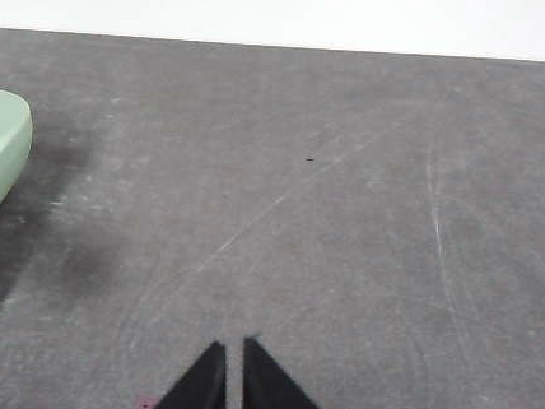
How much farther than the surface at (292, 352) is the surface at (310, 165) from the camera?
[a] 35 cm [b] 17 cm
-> b
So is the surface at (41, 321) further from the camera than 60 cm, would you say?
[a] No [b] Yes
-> a
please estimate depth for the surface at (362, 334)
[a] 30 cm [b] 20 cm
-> a
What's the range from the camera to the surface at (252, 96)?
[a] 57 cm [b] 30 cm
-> a
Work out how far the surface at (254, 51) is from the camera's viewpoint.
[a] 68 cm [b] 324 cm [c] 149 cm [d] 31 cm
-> a
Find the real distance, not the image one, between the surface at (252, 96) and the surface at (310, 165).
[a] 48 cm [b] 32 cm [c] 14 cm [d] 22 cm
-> c
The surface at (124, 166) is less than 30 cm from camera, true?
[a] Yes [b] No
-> b
